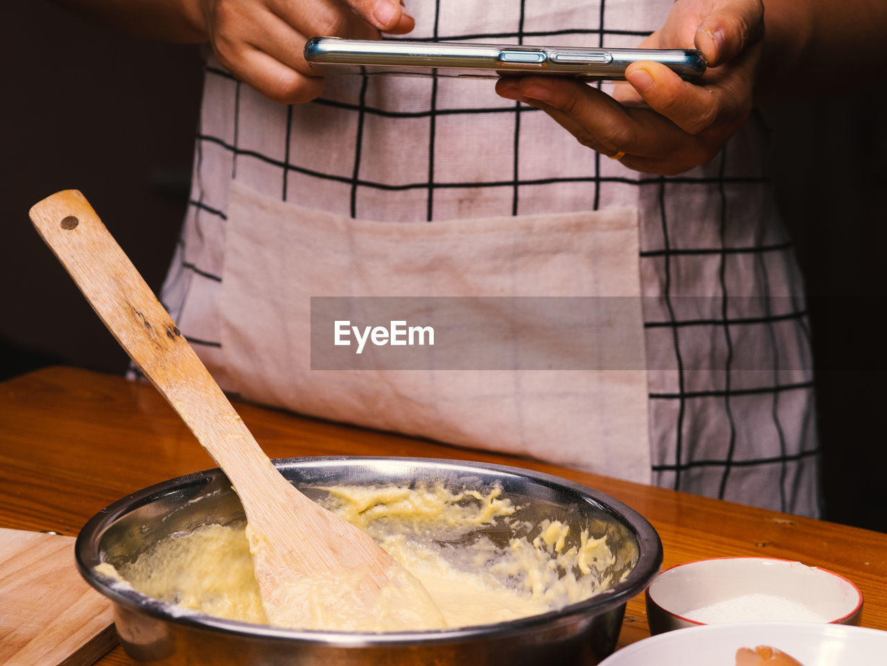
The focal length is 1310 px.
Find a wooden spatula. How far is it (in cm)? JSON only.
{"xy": [265, 495], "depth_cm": 54.1}
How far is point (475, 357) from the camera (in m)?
0.783
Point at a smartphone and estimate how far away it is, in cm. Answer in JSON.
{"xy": [486, 59], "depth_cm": 55.4}
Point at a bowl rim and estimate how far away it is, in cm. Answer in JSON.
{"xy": [371, 637], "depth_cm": 42.5}
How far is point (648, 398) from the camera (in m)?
0.767
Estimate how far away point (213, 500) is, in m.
0.554
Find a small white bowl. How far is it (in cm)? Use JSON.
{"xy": [750, 594], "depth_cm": 54.5}
